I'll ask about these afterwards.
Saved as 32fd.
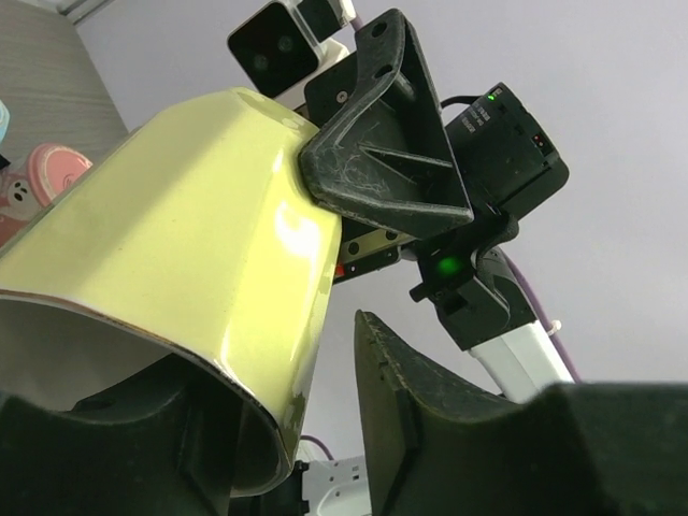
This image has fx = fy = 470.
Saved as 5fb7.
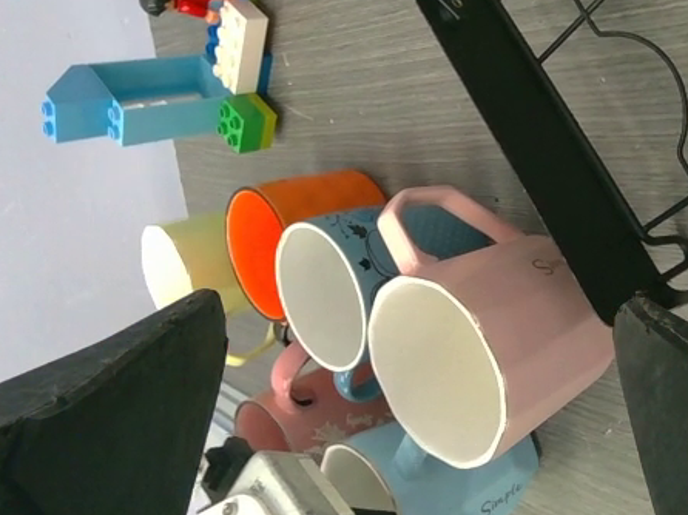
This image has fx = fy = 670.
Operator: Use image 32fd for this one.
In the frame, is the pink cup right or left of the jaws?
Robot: Left
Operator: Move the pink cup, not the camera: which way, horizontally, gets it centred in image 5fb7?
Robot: Left
